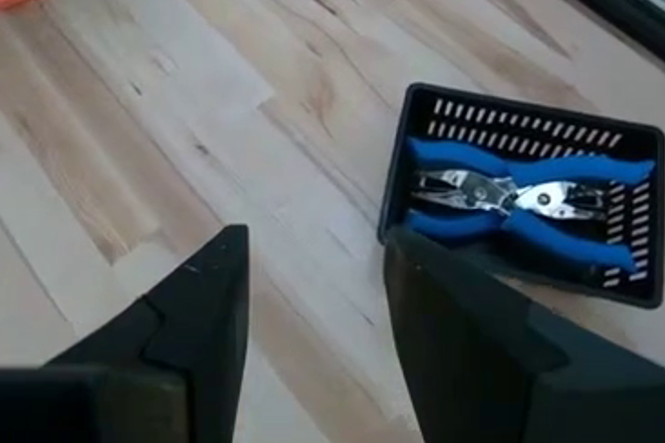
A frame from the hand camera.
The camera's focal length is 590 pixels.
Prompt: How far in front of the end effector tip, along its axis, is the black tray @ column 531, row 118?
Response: The black tray @ column 531, row 118 is 10.1 inches ahead.

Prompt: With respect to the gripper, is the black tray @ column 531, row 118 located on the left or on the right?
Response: Hmm, right.

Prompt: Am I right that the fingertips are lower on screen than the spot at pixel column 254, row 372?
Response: No.

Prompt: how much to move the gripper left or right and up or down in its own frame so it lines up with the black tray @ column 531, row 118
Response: Move the gripper 6.2 inches right and 2.2 inches down.

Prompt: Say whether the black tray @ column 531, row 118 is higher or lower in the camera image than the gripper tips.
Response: The black tray @ column 531, row 118 is higher in the camera image.

